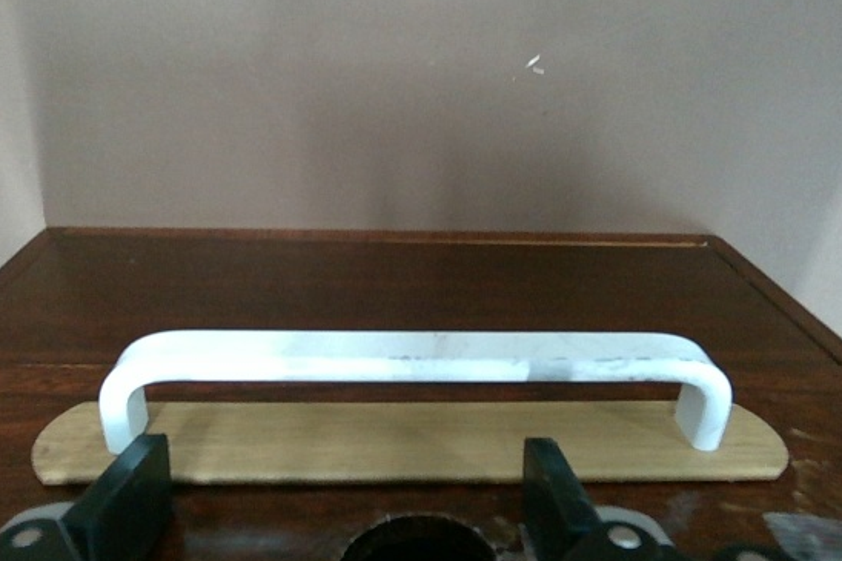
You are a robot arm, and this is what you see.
**How far left or right of the fingertips is the white U-shaped bar handle (inches)? Answer in JSON. Positive means right.**
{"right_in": -1.7}

**In the tool frame, what's the up/down move from the current aim to the white U-shaped bar handle (inches)? Answer in JSON. Positive means up.**
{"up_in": 1.4}

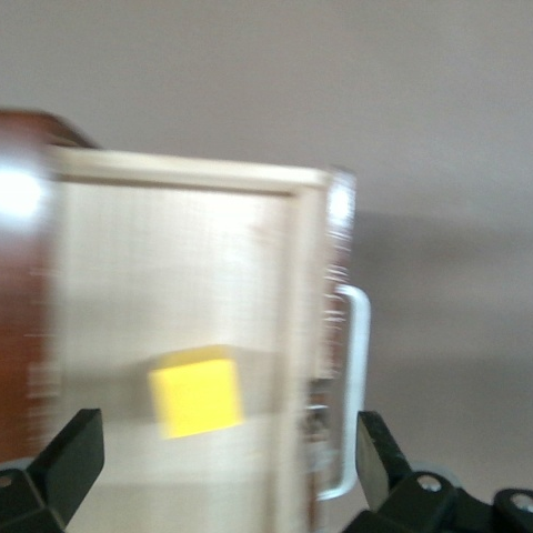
**How far left or right of the fingertips is the handle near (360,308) (inches)? Answer in JSON. Use signs: + is right.**
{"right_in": 4.8}

